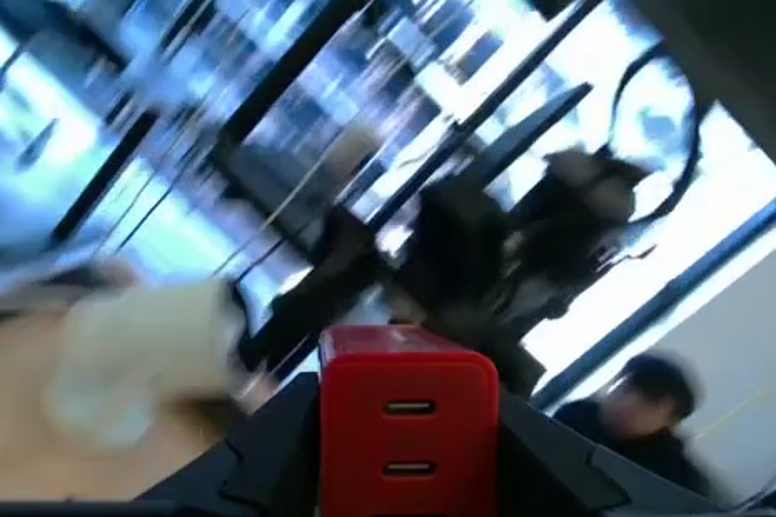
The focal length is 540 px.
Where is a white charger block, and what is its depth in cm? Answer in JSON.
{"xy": [151, 337], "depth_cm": 44.2}
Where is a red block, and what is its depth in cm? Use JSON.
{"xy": [409, 387], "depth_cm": 8.2}
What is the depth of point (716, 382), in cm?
318.7
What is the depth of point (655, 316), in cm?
338.3
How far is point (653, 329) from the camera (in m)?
3.334
